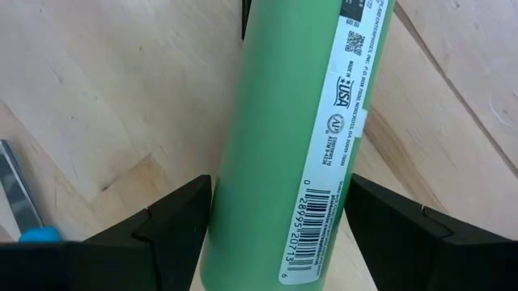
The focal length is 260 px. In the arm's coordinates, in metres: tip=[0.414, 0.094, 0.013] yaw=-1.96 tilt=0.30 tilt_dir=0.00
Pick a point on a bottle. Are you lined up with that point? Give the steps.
Bottle: pixel (282, 121)
Spot straight below the gripper: (283, 187)
Error right in the picture ≈ 0.000 m
Error up in the picture ≈ 0.027 m
Picture right, in the arm's axes = (cos(yaw), sin(yaw)) = (cos(-1.96), sin(-1.96)) = (-0.379, -0.925)
Picture up, in the arm's axes = (-sin(yaw), cos(yaw)) = (0.925, -0.379)
Move = error right · picture right + error up · picture up = 0.000 · (-0.379, -0.925) + 0.027 · (0.925, -0.379) = (0.025, -0.010) m
Goal = tip + move = (0.414, 0.094) + (0.025, -0.010) = (0.439, 0.084) m
Distance to move = √(0.025² + (-0.010)²) = 0.027 m
Lined up (within 0.02 m)? 0.027 ≥ 0.02, so no
